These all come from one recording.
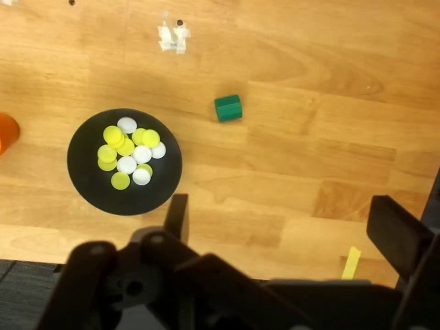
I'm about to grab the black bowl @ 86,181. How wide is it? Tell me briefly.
Around 17.1 centimetres across.
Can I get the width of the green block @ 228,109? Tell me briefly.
Close to 4.1 centimetres.
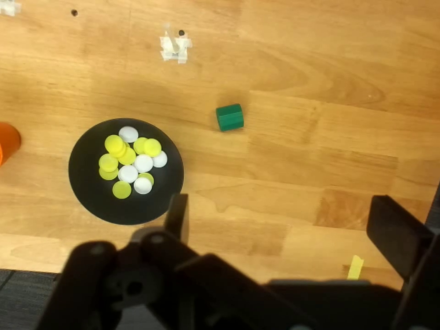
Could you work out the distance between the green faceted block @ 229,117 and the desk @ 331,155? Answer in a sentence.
That's roughly 20.7 centimetres.
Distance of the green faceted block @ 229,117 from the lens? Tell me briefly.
Roughly 52.3 centimetres from the viewpoint.
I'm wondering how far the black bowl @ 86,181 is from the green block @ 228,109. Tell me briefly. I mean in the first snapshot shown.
Straight line: 25.1 centimetres.
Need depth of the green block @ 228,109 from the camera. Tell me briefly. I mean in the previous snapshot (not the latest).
Depth: 52.4 centimetres.
